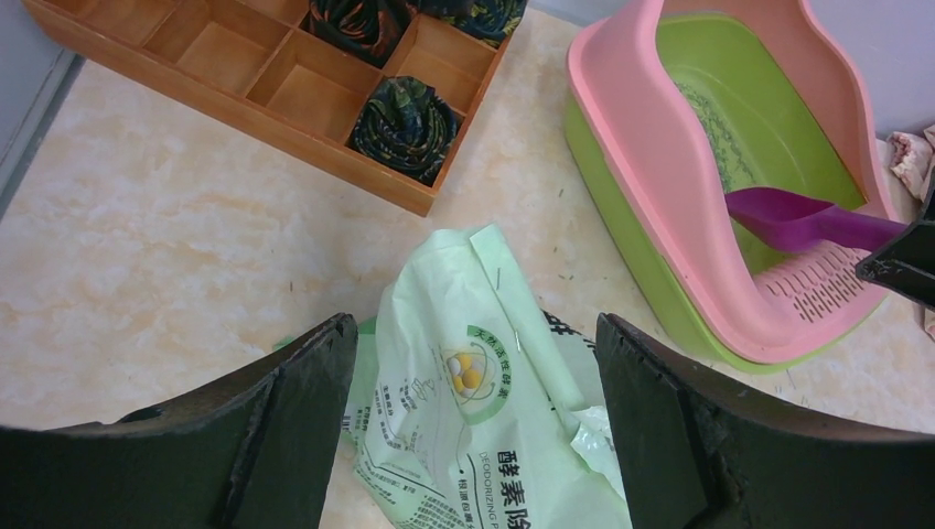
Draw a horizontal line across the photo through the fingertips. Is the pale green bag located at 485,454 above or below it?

The pale green bag located at 485,454 appears below the fingertips in the photo.

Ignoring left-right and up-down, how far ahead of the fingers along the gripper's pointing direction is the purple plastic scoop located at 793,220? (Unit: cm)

That'd be 21.1 cm.

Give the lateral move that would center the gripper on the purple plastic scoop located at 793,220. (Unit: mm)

Best guess: 275 mm right.

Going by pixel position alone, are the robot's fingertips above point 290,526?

Yes.

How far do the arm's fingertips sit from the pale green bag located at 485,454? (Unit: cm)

The fingertips are 11.0 cm from the pale green bag located at 485,454.

